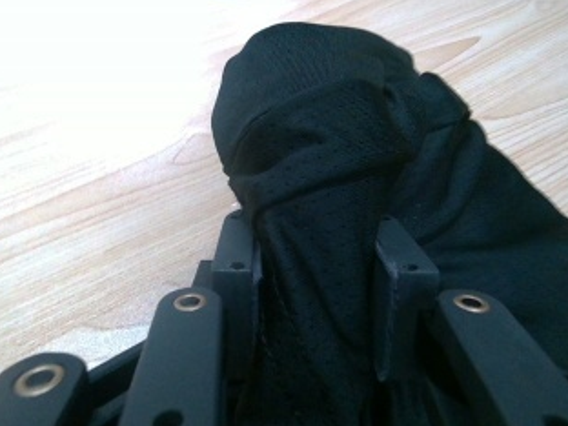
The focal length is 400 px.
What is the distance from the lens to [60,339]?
12.6 centimetres

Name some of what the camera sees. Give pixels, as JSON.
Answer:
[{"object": "mesh cloth", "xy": [324, 168]}]

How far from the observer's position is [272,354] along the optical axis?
0.281 ft

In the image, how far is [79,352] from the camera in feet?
0.406

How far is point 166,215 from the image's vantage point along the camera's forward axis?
15.6 cm

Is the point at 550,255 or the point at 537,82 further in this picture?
the point at 537,82

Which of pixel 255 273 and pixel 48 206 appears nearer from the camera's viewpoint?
pixel 255 273

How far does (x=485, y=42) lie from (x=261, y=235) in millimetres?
225

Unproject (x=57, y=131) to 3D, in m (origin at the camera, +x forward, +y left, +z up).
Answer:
(0.178, 0.104, 0.037)

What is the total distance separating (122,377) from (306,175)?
0.180 ft

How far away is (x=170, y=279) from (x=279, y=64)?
0.269 feet

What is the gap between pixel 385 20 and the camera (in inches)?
9.85

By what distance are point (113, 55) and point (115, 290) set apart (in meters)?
0.141

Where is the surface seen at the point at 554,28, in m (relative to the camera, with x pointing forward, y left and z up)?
(0.257, -0.173, 0.118)

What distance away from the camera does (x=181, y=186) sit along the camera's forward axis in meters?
0.165

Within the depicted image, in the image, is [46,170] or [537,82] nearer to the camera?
[46,170]

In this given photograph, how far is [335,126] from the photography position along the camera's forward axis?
9.4cm

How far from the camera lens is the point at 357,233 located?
90mm
